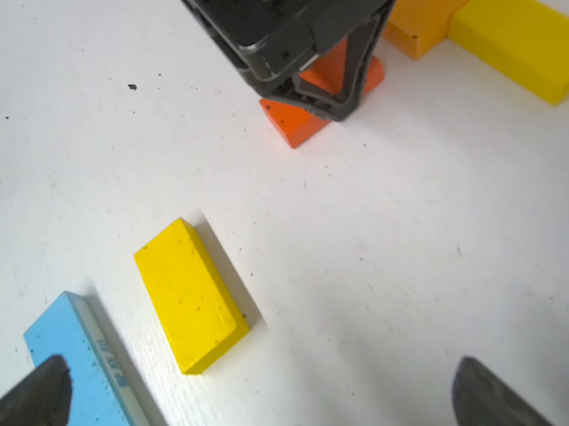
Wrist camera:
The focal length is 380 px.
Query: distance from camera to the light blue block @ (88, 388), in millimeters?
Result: 168 mm.
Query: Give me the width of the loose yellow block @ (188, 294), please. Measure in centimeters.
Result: 3.3 cm.
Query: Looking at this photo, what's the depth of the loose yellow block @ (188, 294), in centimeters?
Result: 17.1 cm.
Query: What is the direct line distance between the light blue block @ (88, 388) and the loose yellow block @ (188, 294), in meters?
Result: 0.057 m.
